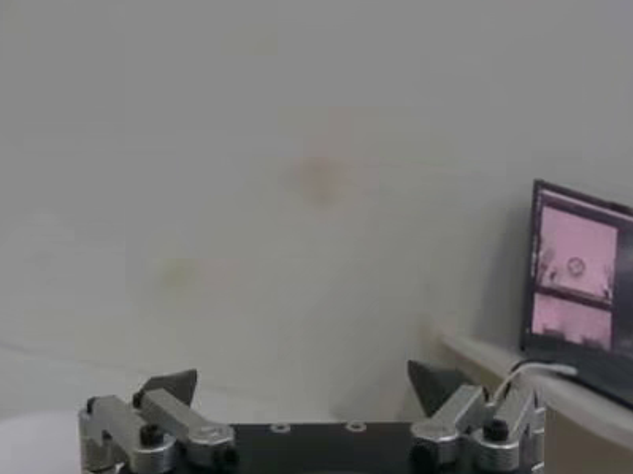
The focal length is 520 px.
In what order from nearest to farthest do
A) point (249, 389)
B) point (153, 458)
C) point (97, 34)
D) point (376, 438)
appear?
point (153, 458) < point (376, 438) < point (97, 34) < point (249, 389)

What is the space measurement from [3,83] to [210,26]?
0.896ft

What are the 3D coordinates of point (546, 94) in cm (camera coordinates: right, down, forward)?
(34.5, -21.4, 81.7)

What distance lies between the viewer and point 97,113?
664 millimetres

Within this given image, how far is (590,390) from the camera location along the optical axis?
1.943ft

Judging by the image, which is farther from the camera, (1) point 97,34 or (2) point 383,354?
(2) point 383,354

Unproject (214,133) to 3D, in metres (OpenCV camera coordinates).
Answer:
(-0.137, -0.138, 0.698)

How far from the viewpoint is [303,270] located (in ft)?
2.441

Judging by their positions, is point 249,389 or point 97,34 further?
point 249,389

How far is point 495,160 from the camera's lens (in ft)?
2.642

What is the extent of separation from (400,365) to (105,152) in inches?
20.43

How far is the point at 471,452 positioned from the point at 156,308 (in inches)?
23.68

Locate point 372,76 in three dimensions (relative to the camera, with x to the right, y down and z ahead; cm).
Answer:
(7.6, -22.3, 74.5)

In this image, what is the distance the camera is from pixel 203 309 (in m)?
0.712

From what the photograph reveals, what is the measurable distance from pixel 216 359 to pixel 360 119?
1.289 feet

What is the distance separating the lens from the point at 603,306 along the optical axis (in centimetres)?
78.3

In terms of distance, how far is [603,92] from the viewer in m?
0.843

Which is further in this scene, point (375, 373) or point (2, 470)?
point (375, 373)

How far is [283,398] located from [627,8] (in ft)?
2.587

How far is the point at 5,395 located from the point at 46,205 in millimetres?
249

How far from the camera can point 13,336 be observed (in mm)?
652

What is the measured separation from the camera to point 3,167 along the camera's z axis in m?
0.643

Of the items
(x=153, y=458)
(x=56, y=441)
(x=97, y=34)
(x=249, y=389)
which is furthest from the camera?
(x=249, y=389)
